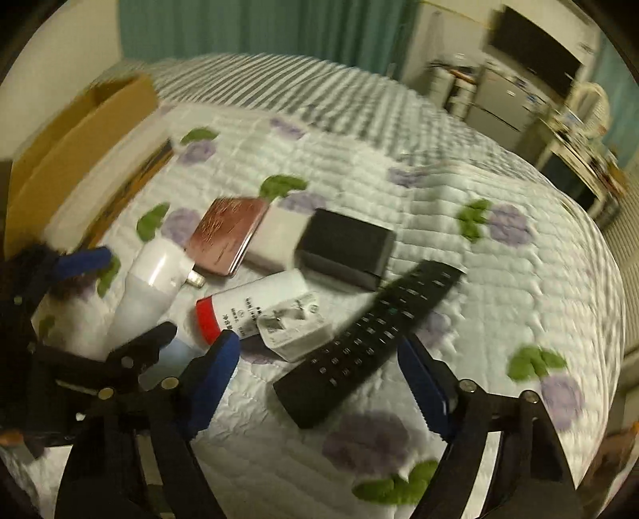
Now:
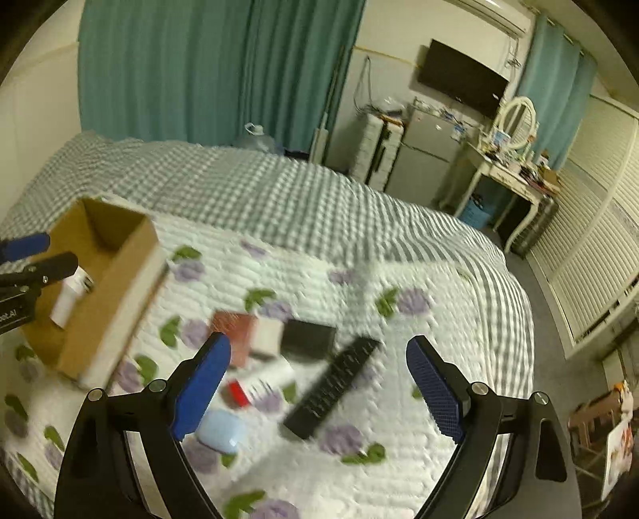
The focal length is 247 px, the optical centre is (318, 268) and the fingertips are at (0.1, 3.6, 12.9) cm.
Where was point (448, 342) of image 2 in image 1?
[557, 296]
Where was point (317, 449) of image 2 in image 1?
[321, 452]
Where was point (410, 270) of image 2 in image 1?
[503, 185]
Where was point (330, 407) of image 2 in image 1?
[362, 373]
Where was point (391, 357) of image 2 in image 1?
[476, 302]
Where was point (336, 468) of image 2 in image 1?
[341, 504]
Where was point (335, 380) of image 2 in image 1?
[379, 326]
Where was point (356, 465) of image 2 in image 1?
[382, 505]
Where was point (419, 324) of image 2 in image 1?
[517, 259]
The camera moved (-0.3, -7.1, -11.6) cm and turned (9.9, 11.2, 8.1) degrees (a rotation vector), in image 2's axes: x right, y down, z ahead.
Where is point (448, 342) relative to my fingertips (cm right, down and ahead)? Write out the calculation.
In image 1: (557, 296)
Lens distortion: too large to triangulate
Estimated depth ≈ 26.3 cm
Right of the camera ≈ 15.9 cm
Down from the camera ≈ 9.1 cm
Offset = (right, down, depth) − fingertips = (15.9, 9.1, 26.3) − (0.1, 3.6, 12.9) = (15.8, 5.5, 13.4) cm
Between the fingers? no
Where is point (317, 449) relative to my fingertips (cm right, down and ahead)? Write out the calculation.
In image 1: (321, 452)
Lens distortion: too large to triangulate
Estimated depth ≈ 20.2 cm
Right of the camera ≈ -0.1 cm
Down from the camera ≈ 18.5 cm
Offset = (right, down, depth) − fingertips = (-0.1, 18.5, 20.2) − (0.1, 3.6, 12.9) = (-0.2, 14.9, 7.3) cm
Between the fingers? no
